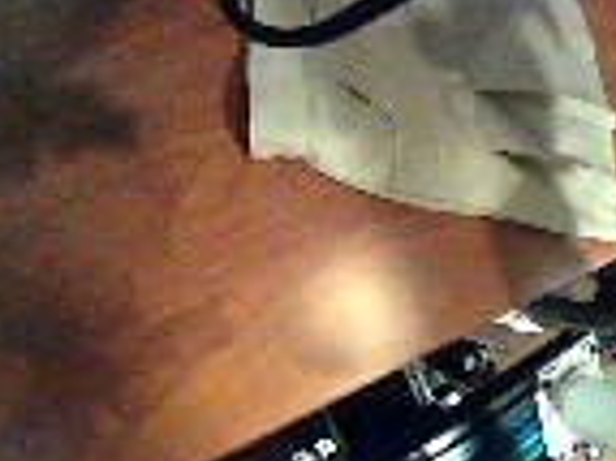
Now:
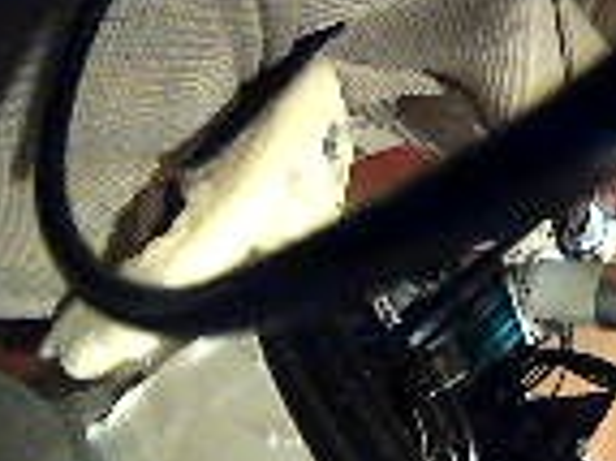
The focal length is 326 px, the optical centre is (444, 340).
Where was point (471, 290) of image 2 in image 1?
[501, 403]
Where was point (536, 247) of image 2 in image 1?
[574, 364]
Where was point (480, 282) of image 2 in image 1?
[510, 395]
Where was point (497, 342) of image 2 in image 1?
[520, 454]
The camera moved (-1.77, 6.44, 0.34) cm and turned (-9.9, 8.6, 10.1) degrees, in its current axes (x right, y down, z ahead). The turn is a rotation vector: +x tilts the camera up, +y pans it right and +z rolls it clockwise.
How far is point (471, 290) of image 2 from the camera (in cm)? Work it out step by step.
In image 1: (501, 403)
Lens distortion: small
With the camera's turn undone = (501, 403) rotated by (9.9, -8.6, -10.1) degrees = (456, 339)
Parallax in y = 339 − 290 = 49 px
Pixels from centre = 339 − 340 = -1 px
Depth = (focal length × move down − pixels from centre × move ahead) ÷ parallax = (326 × 6.44 − (-1) × 0.34) ÷ 49 = (2099.44 − (-0.34)) ÷ 49 = 2099.78 ÷ 49 = 42.9 cm
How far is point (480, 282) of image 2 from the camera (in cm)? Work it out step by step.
In image 1: (510, 395)
Lens distortion: small
With the camera's turn undone = (510, 395) rotated by (9.9, -8.6, -10.1) degrees = (463, 330)
Parallax in y = 330 − 282 = 48 px
Pixels from centre = 330 − 340 = -10 px
Depth = (focal length × move down − pixels from centre × move ahead) ÷ parallax = (326 × 6.44 − (-10) × 0.34) ÷ 48 = (2099.44 − (-3.4)) ÷ 48 = 2102.84 ÷ 48 = 43.8 cm
